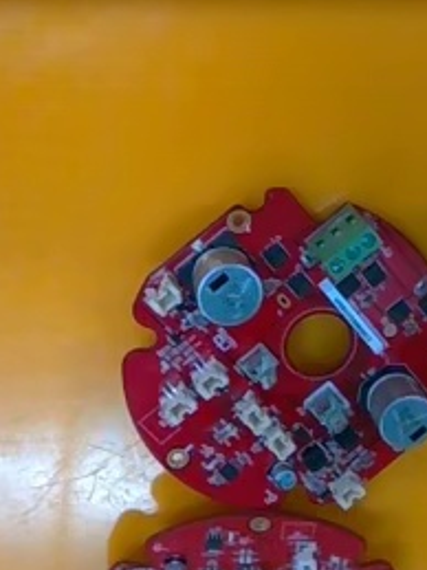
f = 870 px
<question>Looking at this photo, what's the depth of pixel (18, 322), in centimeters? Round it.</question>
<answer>About 24 cm.</answer>
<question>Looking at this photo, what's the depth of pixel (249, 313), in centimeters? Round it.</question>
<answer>About 21 cm.</answer>
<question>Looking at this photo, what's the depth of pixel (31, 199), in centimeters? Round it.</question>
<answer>About 23 cm.</answer>
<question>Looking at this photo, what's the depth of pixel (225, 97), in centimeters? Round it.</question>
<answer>About 21 cm.</answer>
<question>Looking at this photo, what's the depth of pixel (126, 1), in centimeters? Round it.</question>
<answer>About 20 cm.</answer>
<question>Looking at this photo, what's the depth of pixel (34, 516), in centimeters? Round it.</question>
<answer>About 27 cm.</answer>
